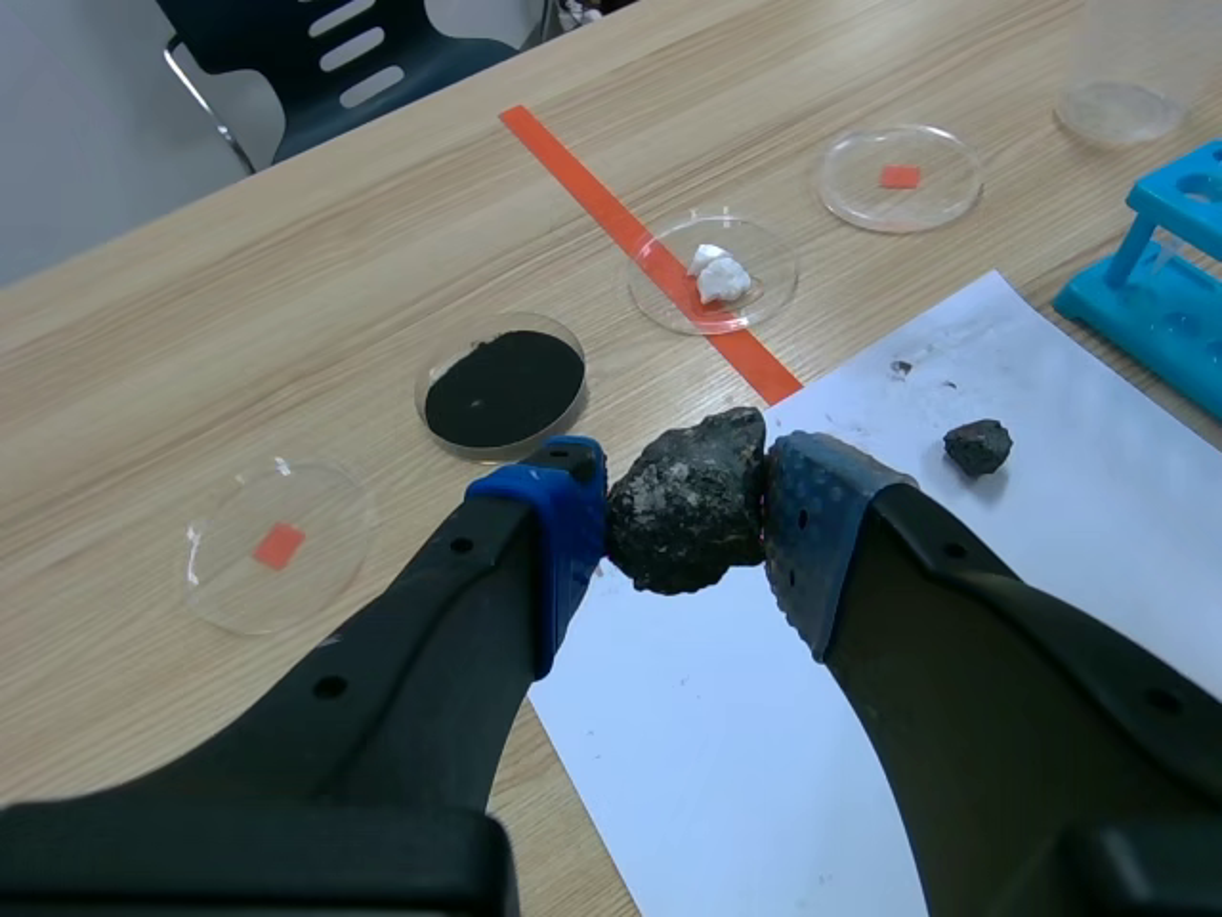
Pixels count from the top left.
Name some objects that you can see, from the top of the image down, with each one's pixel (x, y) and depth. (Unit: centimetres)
- clear plastic cup: [1137, 67]; 41.4 cm
- dark blue chair: [335, 67]; 109.9 cm
- clear petri dish: [900, 178]; 43.6 cm
- white rock: [705, 255]; 40.6 cm
- clear petri dish: [772, 264]; 41.3 cm
- white rock: [724, 279]; 39.4 cm
- blue plastic test tube rack: [1158, 306]; 34.3 cm
- orange tape strip: [741, 350]; 38.3 cm
- petri dish with black powder: [510, 383]; 38.7 cm
- clear petri dish: [277, 549]; 35.7 cm
- white paper sheet: [722, 770]; 27.5 cm

